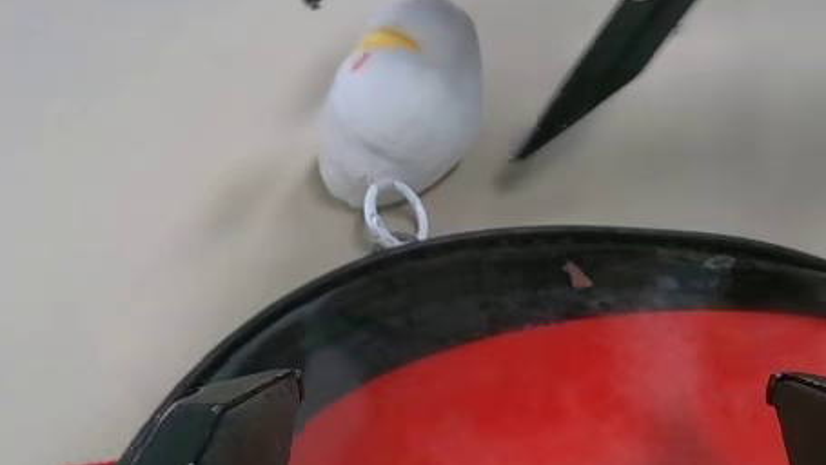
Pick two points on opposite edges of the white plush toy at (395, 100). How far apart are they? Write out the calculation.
Real size ≈ 4.5 cm
Endpoints: (344, 62), (464, 152)
Size in the image = √((464 − 344)² + (152 − 62)²) = 150 px
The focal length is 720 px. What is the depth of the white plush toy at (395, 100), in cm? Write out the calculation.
Depth = focal length × real size / size in the image = 720 × 4.5 / 150 = 21.6 cm
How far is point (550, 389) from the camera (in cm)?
14.1
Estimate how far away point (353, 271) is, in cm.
16.0
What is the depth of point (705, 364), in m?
0.136
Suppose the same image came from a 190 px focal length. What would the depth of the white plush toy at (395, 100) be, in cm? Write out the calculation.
Depth = focal length × real size / size in the image = 190 × 4.5 / 150 = 5.7 cm
